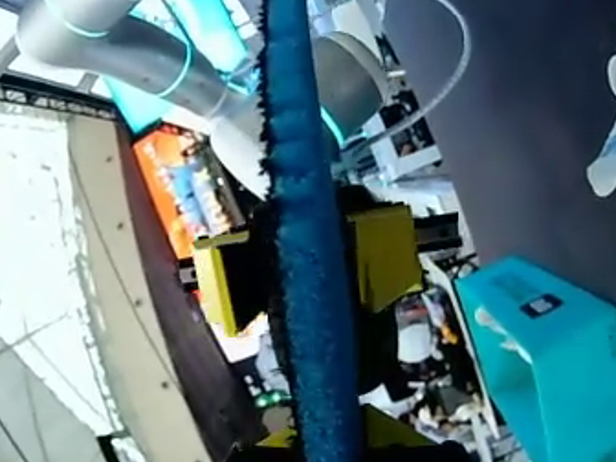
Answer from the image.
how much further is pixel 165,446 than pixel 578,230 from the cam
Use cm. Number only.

453

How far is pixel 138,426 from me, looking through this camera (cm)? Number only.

479

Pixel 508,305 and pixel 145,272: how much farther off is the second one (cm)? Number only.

524

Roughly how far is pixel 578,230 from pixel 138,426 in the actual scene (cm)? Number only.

595

